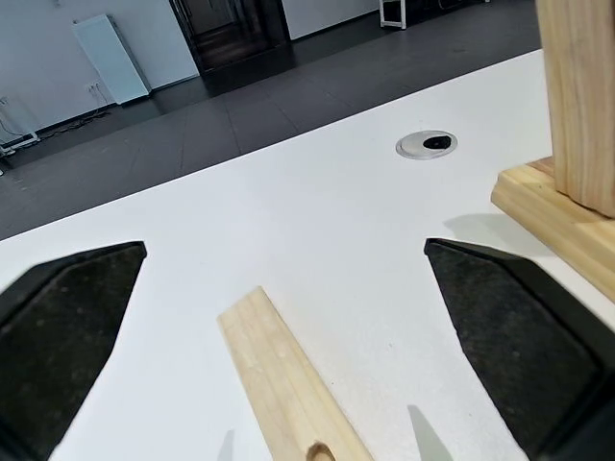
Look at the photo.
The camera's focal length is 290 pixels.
(1) How far into the scene is point x=493, y=443, counting from the camera? Measure in centimeters. Just the number.
Solution: 13.0
(2) Give the range difference of point x=232, y=308 relative to point x=436, y=271. Measure in centimeters. Just the number.
Solution: 13.1
(3) Q: distance between point x=579, y=34 and point x=232, y=308? Measure in centimeters. Just the number.
Solution: 25.0
(4) Which is the far one, point x=283, y=315 or point x=437, y=386?
Solution: point x=283, y=315
(5) Can you tell me which is farther away, point x=343, y=163 or point x=579, y=34?
Solution: point x=343, y=163
